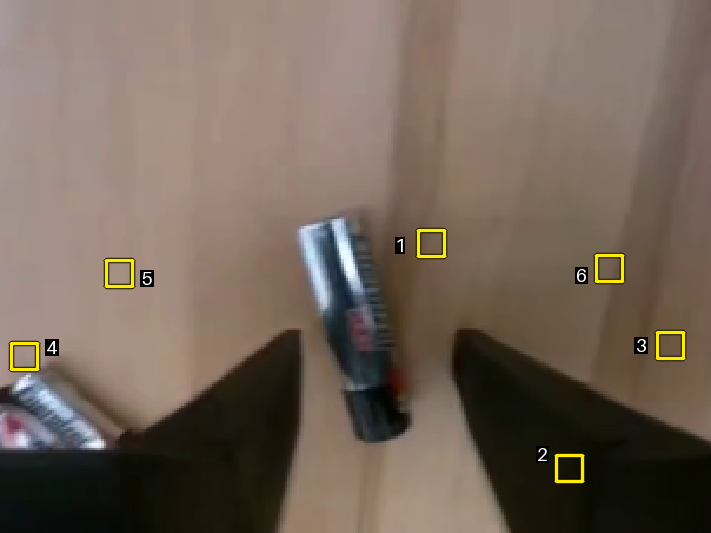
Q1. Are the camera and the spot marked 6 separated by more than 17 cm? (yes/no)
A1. No

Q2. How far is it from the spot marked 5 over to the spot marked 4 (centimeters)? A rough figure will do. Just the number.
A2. 4

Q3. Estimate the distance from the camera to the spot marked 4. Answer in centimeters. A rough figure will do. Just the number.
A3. 12

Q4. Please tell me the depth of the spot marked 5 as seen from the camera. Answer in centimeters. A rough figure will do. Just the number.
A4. 11

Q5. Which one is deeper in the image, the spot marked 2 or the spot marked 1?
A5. spot marked 1

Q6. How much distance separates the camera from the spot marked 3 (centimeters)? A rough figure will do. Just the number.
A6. 9

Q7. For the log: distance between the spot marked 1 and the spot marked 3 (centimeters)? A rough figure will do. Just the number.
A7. 5

